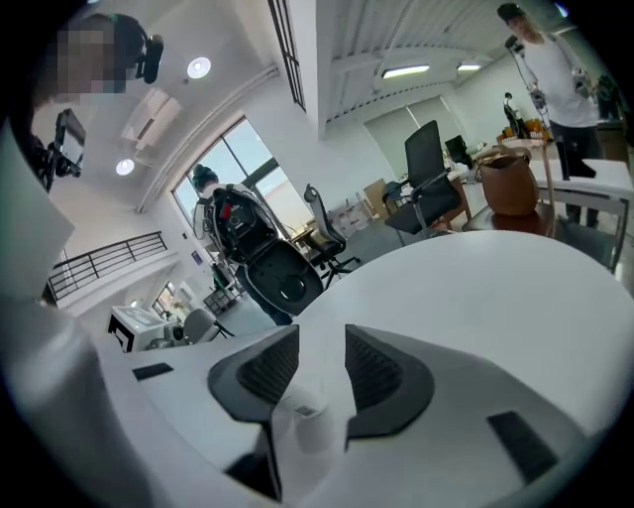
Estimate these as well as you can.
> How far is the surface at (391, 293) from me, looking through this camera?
22.4 centimeters
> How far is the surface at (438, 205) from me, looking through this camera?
83.4 centimeters
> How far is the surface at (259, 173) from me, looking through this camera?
372.7 centimeters
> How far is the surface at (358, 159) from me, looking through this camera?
341.5 centimeters
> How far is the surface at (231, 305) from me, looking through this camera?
405.6 centimeters
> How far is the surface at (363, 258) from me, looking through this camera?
201.7 centimeters
